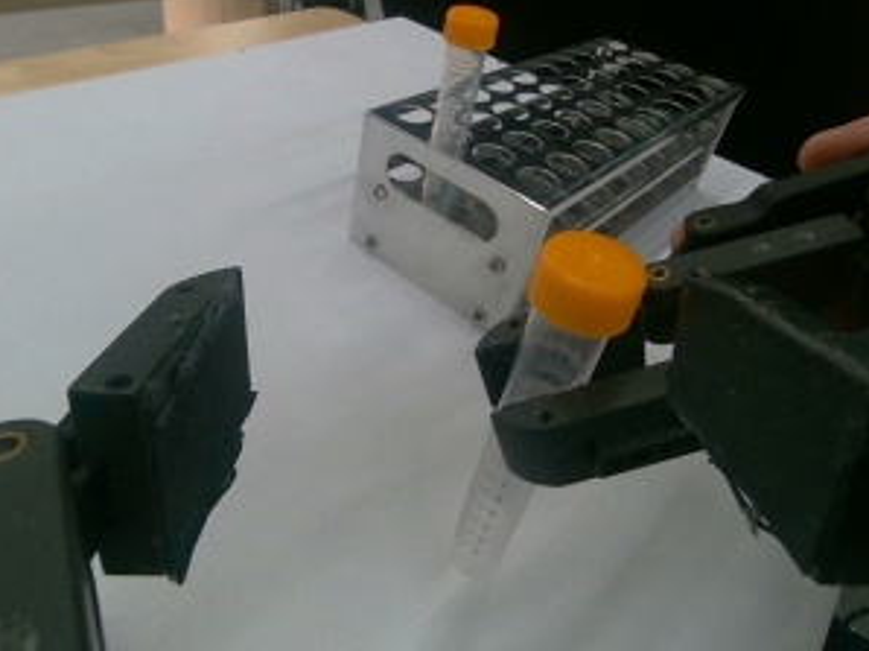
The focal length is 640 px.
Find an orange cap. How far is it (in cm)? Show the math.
Location: (587, 278)
Opposite edges: (539, 265), (637, 302)
Span in pixels = sqrt((637 - 539)^2 + (302 - 265)^2) = 105 px
Actual span: about 1.9 cm
Distance from the camera = focal length * actual span / span in pixels = 640 * 1.9 / 105 = 11.6 cm
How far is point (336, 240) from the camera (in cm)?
33.8
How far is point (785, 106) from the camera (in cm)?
94.0
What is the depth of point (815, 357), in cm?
6.9
